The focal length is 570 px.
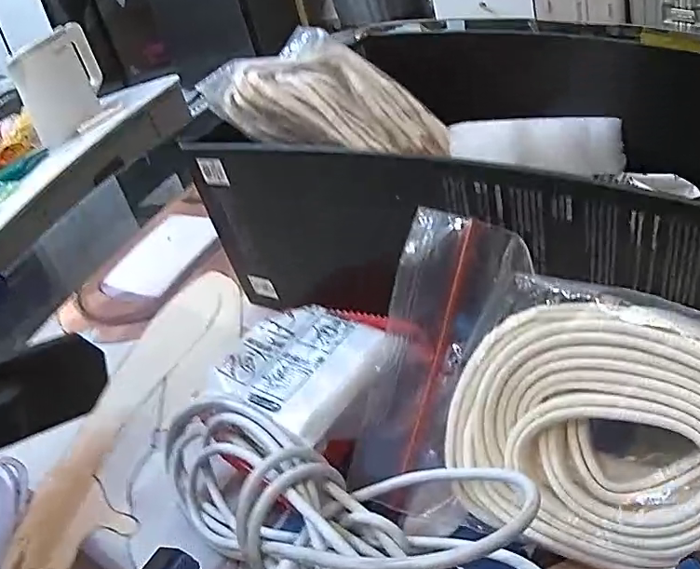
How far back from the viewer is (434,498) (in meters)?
0.14

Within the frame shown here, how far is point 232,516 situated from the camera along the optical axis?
0.14 metres

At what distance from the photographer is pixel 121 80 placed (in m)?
2.75

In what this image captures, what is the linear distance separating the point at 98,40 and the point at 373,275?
308.6 centimetres

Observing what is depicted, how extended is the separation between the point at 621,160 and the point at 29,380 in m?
0.21

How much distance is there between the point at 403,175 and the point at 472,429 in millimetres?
65

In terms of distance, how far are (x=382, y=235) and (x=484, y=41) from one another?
0.12 m

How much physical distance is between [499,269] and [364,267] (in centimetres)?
5.3

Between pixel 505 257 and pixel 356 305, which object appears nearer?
pixel 505 257

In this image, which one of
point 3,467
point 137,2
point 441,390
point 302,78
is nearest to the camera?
point 441,390

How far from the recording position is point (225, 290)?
0.815 feet

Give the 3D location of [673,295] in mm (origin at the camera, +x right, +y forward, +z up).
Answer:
(70, 111, 0)

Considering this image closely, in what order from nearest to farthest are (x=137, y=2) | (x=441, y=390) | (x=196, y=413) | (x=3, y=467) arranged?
(x=441, y=390) → (x=196, y=413) → (x=3, y=467) → (x=137, y=2)

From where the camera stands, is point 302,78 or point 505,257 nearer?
point 505,257

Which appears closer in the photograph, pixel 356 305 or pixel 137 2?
pixel 356 305

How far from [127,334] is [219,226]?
0.08 meters

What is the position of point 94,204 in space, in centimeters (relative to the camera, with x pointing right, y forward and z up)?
(-19.4, 40.3, 6.7)

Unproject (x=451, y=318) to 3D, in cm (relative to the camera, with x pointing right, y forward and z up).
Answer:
(2.5, 13.8, -0.8)

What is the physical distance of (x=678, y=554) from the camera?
0.317ft

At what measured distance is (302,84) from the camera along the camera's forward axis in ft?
0.59

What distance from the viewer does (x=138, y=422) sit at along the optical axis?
199 mm

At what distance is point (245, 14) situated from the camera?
2095mm

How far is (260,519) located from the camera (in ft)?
0.38
